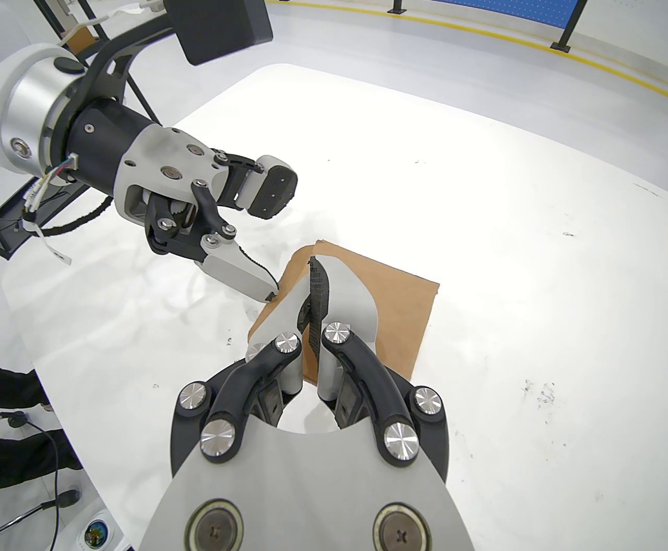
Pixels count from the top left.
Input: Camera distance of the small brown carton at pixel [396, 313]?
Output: 14.3 cm
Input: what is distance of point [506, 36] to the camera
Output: 164.5 cm
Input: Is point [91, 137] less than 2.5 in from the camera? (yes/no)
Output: no
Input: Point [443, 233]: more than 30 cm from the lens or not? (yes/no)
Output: no
